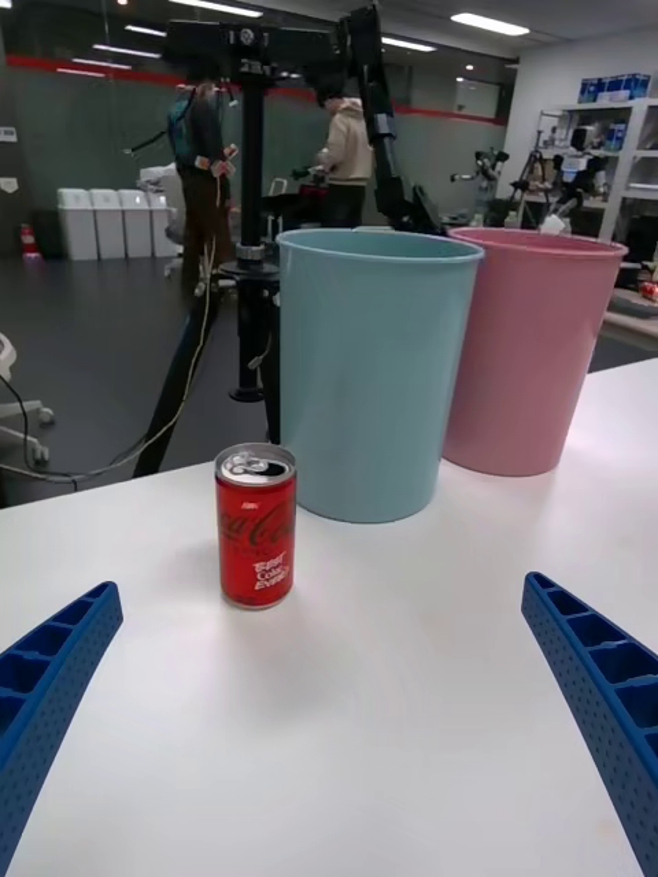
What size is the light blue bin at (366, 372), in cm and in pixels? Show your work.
Actual span: about 27.0 cm
Edge pixels: (381, 228), (381, 522)
Apparent span = 522 - 228 = 294 px
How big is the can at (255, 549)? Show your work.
Actual span: about 11.3 cm
Edge pixels: (255, 443), (255, 610)
Apparent span = 610 - 443 = 167 px
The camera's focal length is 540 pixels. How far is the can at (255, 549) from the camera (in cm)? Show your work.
Distance = focal length * actual span / apparent span = 540 * 11.3 / 167 = 36.5 cm
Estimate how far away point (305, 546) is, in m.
0.43
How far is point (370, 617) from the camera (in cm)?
36.0
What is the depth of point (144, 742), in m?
0.27
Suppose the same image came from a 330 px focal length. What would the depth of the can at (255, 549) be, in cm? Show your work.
Distance = focal length * actual span / apparent span = 330 * 11.3 / 167 = 22.3 cm
